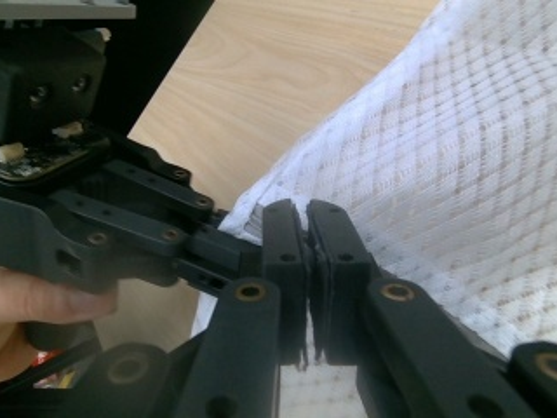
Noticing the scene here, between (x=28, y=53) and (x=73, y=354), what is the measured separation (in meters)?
1.635

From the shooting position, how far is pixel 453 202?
11.9cm

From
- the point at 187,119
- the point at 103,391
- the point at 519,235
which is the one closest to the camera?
the point at 103,391

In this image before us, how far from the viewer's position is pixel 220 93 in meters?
0.315

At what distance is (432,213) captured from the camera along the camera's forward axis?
0.122 m

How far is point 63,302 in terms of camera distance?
14.0 cm

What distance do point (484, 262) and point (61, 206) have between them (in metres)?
0.137

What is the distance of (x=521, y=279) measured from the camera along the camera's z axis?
0.355 feet

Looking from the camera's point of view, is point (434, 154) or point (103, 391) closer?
point (103, 391)

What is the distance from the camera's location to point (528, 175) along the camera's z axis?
4.40 inches

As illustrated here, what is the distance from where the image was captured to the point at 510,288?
10.9 cm

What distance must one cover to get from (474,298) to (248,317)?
0.272 ft

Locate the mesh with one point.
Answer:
(507, 175)

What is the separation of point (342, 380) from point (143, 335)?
0.161 metres

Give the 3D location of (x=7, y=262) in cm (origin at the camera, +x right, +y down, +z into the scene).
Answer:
(-9.6, 1.9, 13.1)

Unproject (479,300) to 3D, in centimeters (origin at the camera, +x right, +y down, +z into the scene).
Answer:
(5.9, 2.7, 11.3)

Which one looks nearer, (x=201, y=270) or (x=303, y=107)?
(x=201, y=270)

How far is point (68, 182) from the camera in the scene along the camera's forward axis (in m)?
0.146
